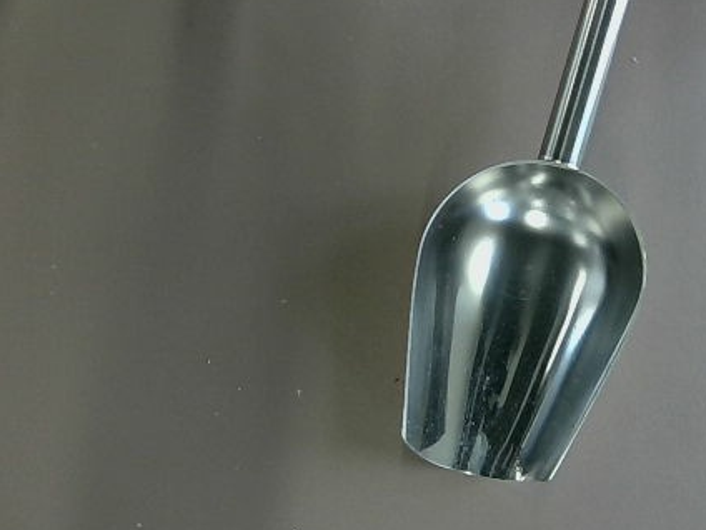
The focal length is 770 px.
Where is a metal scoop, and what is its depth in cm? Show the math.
Location: (533, 264)
Edges: (453, 190), (631, 225)
Size in pixels = √((631 − 453)² + (225 − 190)²) = 181 px
True size ≈ 7.6 cm
Depth = focal length × true size ÷ size in pixels = 770 × 7.6 ÷ 181 = 32.3 cm
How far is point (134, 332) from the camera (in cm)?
35.4
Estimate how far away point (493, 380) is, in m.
0.350
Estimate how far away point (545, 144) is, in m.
0.330
